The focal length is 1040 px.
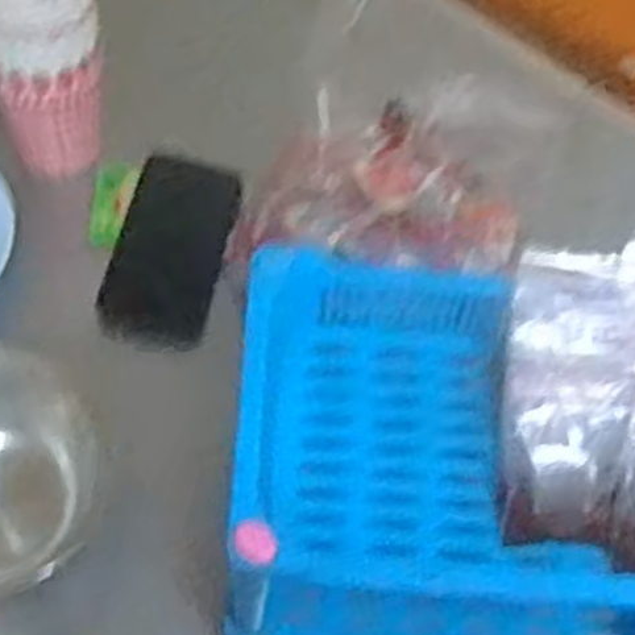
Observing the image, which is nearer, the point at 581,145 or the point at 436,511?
the point at 436,511

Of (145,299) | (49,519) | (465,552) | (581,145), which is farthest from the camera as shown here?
(581,145)

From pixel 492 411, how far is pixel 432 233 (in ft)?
0.535

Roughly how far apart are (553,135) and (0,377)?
714mm

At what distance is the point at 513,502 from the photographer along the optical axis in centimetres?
59.5

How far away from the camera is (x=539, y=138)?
46.03 inches

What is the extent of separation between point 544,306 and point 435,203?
0.142m

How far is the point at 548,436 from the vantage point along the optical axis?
596mm

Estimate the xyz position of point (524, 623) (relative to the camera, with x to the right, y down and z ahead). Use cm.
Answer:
(14.0, 20.6, 68.9)

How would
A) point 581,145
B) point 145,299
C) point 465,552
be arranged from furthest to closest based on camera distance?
point 581,145
point 145,299
point 465,552

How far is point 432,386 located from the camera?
2.052 feet

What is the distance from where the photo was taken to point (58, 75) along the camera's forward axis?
78.5cm

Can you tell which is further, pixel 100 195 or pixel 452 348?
pixel 100 195

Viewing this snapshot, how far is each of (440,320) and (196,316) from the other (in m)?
0.251

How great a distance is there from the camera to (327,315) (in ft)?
2.043

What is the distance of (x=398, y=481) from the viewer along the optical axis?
61.3 cm

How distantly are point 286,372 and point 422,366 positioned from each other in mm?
82

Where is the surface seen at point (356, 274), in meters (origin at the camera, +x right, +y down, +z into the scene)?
(0.023, -0.024, 0.624)

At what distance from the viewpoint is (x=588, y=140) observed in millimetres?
1175

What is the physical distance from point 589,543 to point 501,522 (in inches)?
2.02

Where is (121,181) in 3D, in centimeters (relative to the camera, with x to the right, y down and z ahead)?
(-16.2, -11.1, 87.5)

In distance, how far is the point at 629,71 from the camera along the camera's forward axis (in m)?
2.246
